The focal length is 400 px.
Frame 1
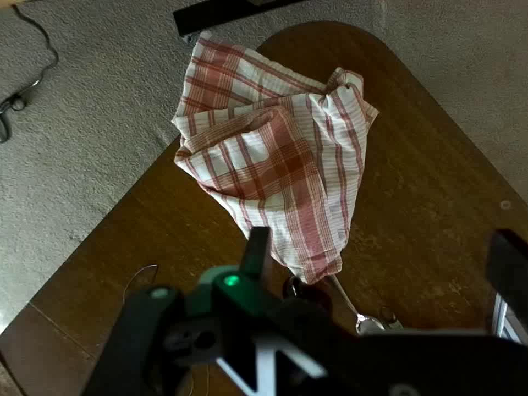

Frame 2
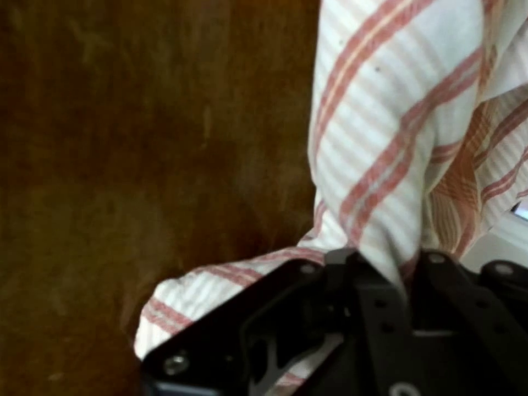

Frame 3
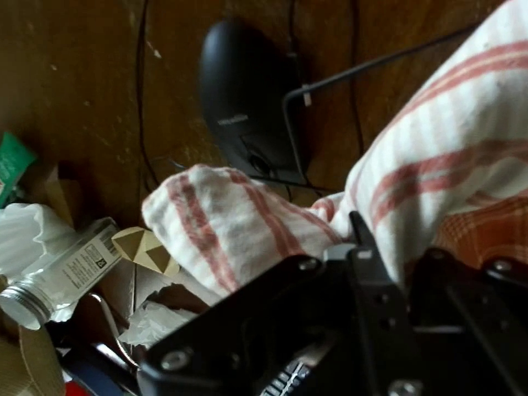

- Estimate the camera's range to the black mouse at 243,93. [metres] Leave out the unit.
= 0.24
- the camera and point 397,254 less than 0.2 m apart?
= Yes.
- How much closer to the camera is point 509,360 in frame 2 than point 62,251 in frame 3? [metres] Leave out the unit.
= 0.32
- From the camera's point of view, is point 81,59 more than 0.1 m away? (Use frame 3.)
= Yes.
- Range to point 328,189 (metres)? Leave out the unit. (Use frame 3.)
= 0.28
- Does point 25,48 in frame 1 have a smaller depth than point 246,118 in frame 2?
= No.
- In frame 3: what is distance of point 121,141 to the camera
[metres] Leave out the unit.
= 0.35
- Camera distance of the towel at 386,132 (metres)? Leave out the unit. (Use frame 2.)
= 0.10
